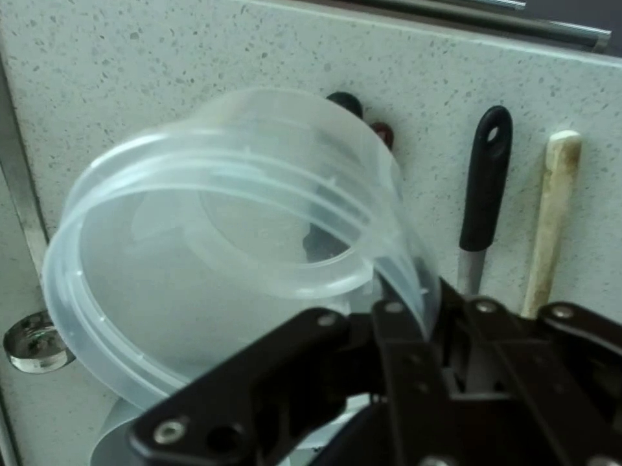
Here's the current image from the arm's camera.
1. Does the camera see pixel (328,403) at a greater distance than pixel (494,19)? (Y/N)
N
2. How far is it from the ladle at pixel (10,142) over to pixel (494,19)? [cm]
33.2
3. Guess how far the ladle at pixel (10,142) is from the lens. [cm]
31.5
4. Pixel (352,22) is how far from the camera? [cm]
28.9
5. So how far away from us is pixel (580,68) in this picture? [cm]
31.6
